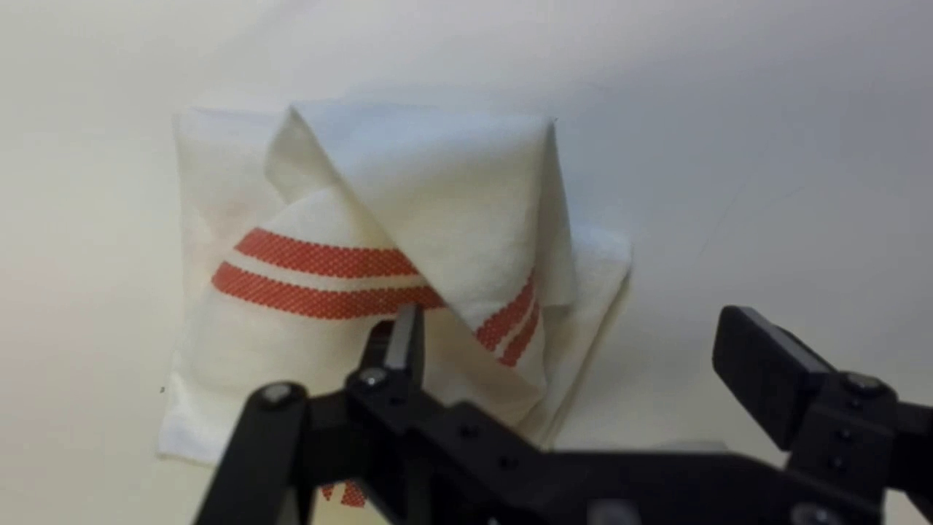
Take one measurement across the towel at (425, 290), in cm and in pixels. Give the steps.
True span ≈ 17.2 cm
Edge pixels: (185, 277), (613, 301)
Span in the image = √((613 - 185)² + (301 - 277)²) = 429 px
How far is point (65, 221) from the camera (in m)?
0.21
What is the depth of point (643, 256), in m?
0.21
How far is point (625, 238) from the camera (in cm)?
21.3
